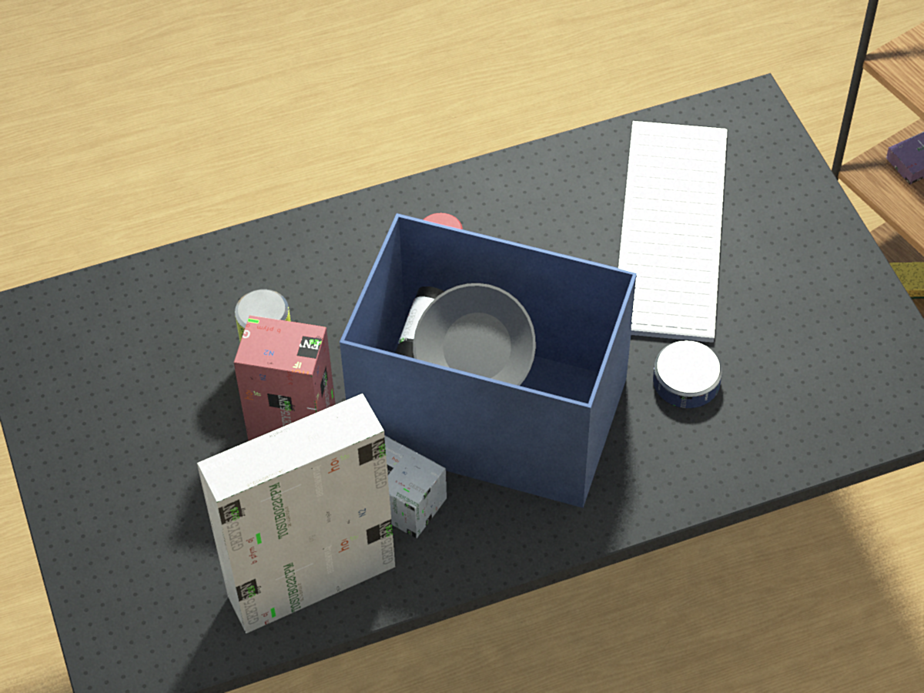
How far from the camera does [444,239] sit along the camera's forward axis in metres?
2.350

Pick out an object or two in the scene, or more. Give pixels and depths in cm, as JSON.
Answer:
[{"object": "plate", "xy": [477, 333], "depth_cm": 233.5}]

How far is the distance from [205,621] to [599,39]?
6.374ft

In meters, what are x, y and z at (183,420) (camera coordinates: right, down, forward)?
(-0.349, 0.092, 2.439)

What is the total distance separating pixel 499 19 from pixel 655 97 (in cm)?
37.1

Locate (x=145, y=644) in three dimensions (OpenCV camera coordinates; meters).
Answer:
(-0.367, 0.347, 2.259)

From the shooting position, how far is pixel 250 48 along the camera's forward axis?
387.6 centimetres

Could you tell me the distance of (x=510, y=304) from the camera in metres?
2.316

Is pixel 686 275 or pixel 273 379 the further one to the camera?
pixel 686 275

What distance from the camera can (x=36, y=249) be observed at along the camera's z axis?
3.587 m

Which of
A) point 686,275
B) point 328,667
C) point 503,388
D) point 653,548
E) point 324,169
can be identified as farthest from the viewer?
point 324,169

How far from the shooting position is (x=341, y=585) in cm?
228.6

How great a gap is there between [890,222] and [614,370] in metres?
1.094

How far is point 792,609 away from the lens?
123.58 inches

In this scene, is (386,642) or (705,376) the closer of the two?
(705,376)

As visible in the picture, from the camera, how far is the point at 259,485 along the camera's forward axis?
2.036 metres

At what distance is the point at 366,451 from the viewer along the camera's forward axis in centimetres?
208.5

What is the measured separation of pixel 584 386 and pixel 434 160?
4.339 feet
